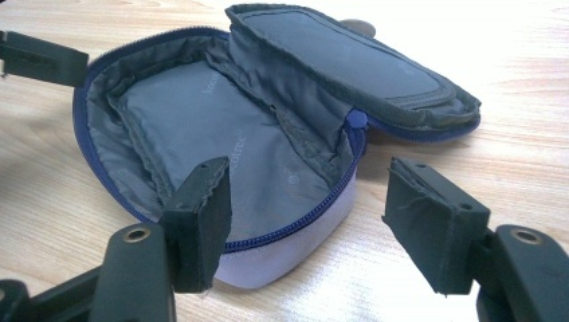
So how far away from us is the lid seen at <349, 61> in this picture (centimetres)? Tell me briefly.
The distance between the lens and the lid seen at <349, 61> is 19.8 centimetres.

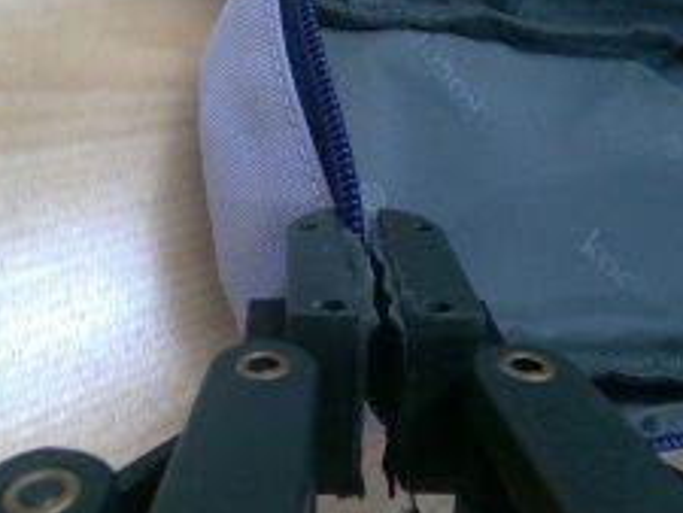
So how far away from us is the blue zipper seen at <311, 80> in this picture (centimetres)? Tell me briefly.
The distance between the lens and the blue zipper seen at <311, 80> is 10.9 centimetres.

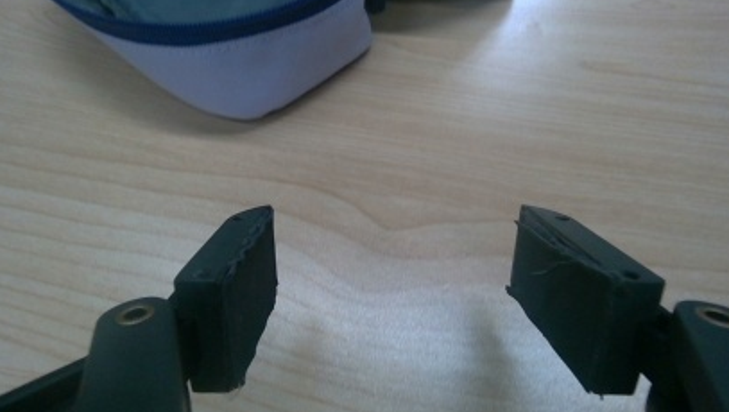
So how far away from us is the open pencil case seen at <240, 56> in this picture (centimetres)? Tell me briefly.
The distance between the lens and the open pencil case seen at <240, 56> is 15.0 centimetres.

